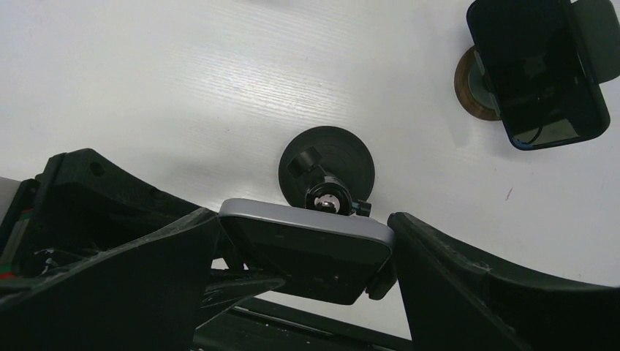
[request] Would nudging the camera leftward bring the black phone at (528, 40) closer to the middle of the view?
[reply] no
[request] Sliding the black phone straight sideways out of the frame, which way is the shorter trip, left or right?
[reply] right
